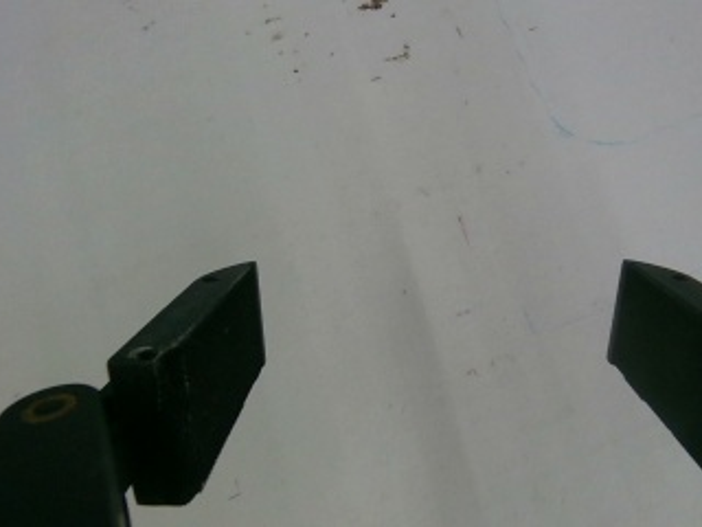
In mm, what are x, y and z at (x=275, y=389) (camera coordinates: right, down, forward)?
(-33, 57, 219)

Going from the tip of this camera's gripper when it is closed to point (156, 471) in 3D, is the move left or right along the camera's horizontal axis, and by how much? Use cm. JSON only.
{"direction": "left", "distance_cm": 4.7}

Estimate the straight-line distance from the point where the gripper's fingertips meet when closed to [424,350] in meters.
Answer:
0.112

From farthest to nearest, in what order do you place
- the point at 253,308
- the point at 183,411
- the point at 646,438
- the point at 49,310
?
the point at 49,310, the point at 646,438, the point at 253,308, the point at 183,411

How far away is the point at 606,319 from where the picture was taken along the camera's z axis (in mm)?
213

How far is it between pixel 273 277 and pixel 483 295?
3.89 inches

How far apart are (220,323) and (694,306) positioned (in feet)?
0.260

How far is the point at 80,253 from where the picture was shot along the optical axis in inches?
9.34

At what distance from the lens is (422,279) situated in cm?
22.2

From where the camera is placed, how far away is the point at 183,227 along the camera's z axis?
23.6 cm

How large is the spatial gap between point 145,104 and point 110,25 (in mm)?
50

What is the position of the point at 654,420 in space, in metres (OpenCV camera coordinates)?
(0.138, 0.071, 0.203)

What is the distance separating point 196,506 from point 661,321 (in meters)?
0.204

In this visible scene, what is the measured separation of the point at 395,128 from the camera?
0.237 m

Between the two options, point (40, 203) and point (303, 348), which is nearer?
point (303, 348)

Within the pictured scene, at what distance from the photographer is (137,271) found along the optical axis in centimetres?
23.3

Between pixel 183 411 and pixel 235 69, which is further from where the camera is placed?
pixel 235 69

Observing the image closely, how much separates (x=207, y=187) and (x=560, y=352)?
185 mm

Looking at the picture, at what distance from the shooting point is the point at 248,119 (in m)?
0.243

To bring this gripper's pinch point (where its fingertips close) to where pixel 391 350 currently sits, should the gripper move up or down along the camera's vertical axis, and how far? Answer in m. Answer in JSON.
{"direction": "down", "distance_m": 0.033}

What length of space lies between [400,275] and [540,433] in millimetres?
95

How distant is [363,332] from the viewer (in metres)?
0.220

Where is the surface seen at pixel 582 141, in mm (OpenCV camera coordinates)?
(116, -61, 228)

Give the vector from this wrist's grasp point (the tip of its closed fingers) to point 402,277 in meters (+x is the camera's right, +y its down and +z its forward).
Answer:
(0.005, 0.000, 0.112)

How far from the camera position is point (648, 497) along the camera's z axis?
198mm

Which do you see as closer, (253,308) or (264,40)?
(253,308)

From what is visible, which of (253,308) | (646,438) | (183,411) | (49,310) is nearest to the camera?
(183,411)
